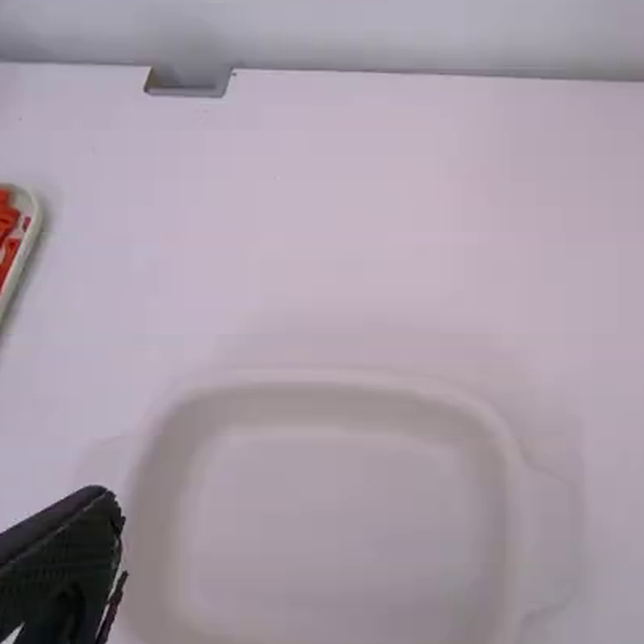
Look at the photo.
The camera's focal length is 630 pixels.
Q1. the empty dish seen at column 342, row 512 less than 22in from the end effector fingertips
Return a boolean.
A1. true

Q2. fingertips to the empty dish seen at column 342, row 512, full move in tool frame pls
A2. left 1.5in; down 6.7in; forward 6.6in

